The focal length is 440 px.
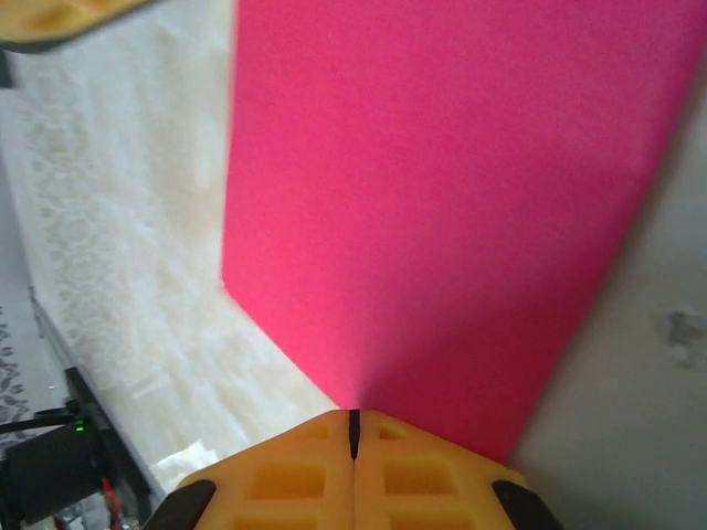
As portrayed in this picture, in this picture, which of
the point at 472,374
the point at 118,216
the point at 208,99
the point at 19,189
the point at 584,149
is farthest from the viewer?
the point at 19,189

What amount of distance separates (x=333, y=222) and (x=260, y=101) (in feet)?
0.12

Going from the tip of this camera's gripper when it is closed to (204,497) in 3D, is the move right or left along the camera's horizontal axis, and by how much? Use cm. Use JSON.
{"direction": "left", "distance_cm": 2.1}

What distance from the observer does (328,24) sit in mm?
81

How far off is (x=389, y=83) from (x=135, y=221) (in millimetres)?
154

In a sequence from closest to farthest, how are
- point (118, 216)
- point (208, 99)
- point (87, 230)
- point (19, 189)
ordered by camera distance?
point (208, 99), point (118, 216), point (87, 230), point (19, 189)

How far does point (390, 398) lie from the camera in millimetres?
92

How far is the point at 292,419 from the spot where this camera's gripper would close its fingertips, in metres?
0.04

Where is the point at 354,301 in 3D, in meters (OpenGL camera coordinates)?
(0.000, -0.007, -0.093)

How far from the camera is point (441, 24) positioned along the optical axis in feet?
0.21

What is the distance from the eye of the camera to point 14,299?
559 mm

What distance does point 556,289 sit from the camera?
0.06 metres

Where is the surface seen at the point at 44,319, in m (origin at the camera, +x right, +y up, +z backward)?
(-0.369, -0.060, -0.514)

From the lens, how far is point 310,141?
3.64 inches

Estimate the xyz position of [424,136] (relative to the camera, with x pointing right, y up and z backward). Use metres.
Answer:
(0.012, 0.022, -0.072)

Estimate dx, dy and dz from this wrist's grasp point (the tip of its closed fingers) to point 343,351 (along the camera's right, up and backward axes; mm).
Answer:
(-3, 16, -7)

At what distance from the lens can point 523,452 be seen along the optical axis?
7.1cm

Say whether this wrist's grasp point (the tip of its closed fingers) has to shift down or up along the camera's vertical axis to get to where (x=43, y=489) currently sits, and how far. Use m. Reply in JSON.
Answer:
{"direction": "down", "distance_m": 0.129}

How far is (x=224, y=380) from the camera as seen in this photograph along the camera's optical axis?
156 millimetres

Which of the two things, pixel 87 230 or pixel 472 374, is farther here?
pixel 87 230

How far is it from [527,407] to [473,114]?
0.152 feet

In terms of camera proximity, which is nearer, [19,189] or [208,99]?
[208,99]

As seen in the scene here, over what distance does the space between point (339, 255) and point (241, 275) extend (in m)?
0.05

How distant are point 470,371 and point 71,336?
0.43 meters

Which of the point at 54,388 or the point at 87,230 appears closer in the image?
the point at 87,230

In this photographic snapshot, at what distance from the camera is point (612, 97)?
0.168 ft

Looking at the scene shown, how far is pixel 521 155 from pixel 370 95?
0.101ft
